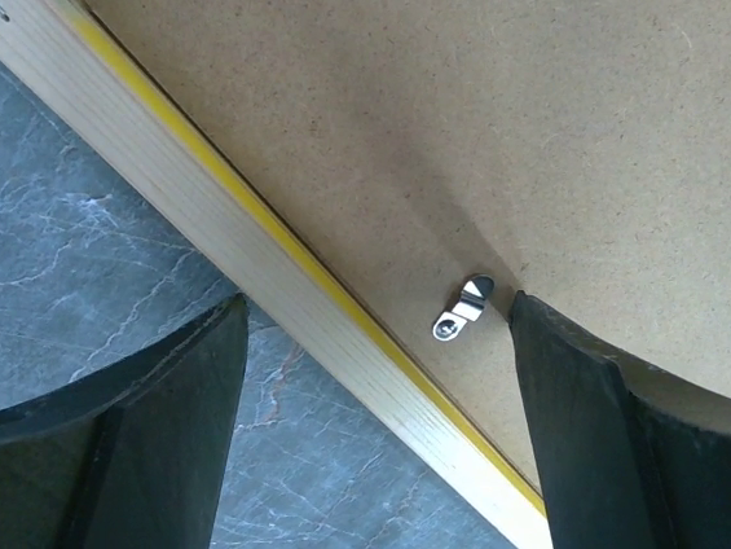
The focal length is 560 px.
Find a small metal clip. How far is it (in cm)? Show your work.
Location: (465, 312)
Opposite edges: (440, 340), (489, 277)
Apparent span = sqrt((489 - 440)**2 + (340 - 277)**2) = 80 px
Physical span ~ 2.3 cm
Distance from the camera = focal length * physical span / apparent span = 560 * 2.3 / 80 = 16.1 cm
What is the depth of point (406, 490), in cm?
19.9
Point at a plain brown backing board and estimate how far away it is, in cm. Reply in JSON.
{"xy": [598, 114], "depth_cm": 13.2}
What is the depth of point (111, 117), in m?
0.114
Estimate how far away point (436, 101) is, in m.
0.127
